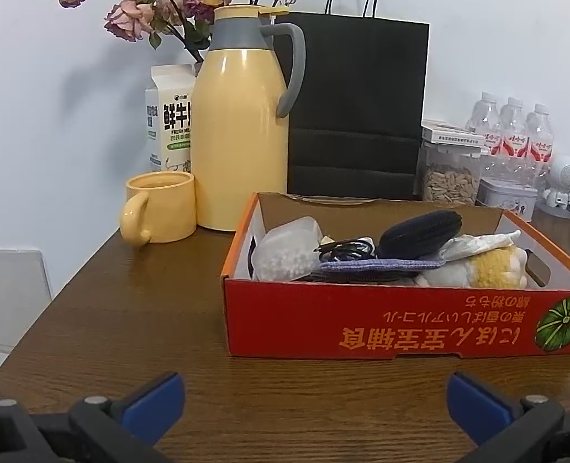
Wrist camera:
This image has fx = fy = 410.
Order the wooden counter near (110, 324) and the tall yellow thermos jug near (242, 125) by distance to the camera: which is closest? Answer: The wooden counter.
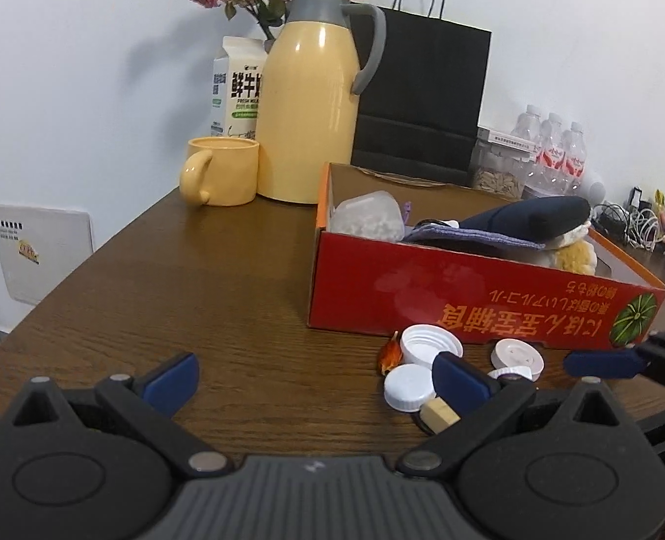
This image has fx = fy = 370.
Order the yellow thermos near (314, 104) and the red cardboard box near (466, 300) by distance to the camera: which is closest? Answer: The red cardboard box.
